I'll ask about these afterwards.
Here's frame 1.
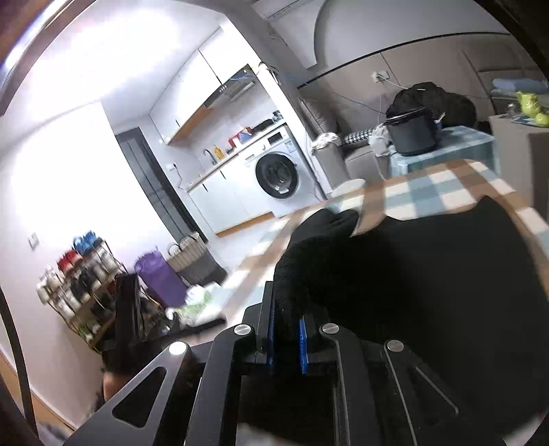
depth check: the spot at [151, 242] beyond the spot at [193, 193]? no
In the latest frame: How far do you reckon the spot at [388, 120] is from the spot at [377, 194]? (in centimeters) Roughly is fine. 73
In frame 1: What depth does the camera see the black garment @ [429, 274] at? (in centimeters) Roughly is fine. 17
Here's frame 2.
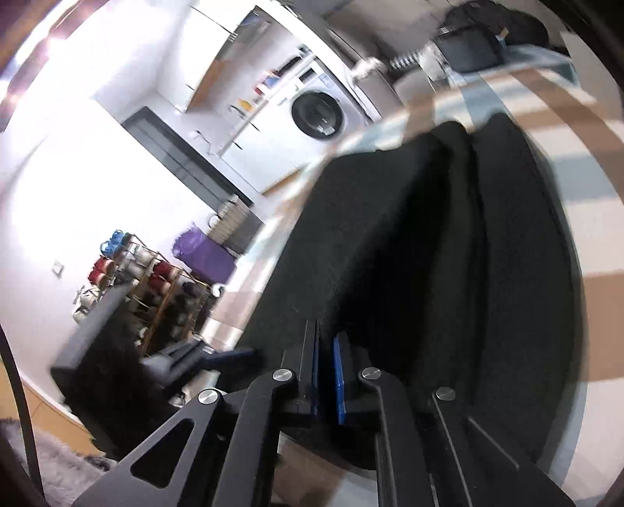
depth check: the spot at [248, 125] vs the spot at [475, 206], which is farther spot at [248, 125]
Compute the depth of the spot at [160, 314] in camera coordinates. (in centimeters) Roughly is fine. 129
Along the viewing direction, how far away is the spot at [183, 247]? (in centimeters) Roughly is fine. 159
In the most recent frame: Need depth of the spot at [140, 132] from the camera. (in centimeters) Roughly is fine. 221
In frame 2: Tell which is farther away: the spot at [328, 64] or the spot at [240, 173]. spot at [240, 173]
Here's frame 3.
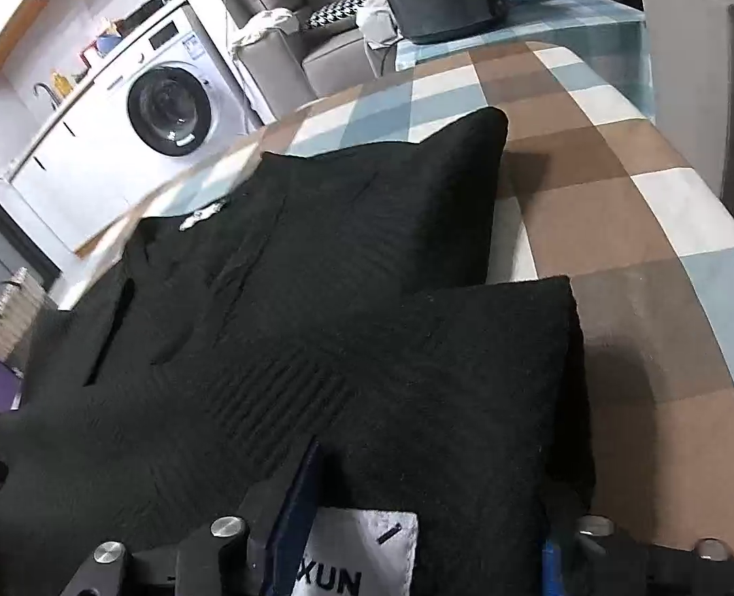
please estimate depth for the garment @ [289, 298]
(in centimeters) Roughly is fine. 21
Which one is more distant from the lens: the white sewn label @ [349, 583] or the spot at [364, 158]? spot at [364, 158]
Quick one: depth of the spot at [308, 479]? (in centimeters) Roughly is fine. 10
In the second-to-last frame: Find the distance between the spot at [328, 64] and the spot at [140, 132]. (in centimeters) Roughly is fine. 275
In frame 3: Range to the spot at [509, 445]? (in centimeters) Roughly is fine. 9
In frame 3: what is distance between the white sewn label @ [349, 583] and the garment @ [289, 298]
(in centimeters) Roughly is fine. 15
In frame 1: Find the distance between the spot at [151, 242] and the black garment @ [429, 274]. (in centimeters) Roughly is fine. 302
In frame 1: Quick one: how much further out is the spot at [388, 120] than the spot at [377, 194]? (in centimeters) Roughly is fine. 42
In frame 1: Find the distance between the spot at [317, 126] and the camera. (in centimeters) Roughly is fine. 197
